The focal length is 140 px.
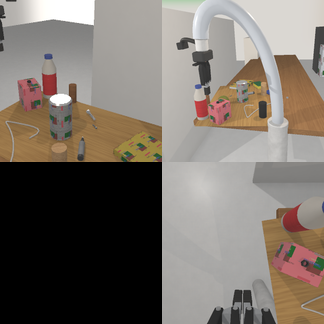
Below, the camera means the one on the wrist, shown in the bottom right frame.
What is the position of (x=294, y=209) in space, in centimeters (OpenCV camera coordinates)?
(10.4, -6.7, 27.3)

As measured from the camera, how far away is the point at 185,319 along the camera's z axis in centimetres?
96.4

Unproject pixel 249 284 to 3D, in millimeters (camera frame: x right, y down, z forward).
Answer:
(47, 297, 966)

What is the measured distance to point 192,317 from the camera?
0.964 metres

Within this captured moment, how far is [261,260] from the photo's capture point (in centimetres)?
96.4

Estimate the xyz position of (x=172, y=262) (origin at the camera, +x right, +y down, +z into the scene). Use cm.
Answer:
(-48.9, 13.9, 95.6)

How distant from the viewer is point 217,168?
3.117ft

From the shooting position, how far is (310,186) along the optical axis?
0.960 metres

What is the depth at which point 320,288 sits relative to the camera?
0.357 m

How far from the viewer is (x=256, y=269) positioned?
96.5cm

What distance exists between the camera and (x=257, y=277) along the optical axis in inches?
38.02

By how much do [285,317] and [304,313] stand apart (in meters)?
0.054

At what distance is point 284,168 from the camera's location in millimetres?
773

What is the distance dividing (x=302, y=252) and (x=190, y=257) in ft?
2.775
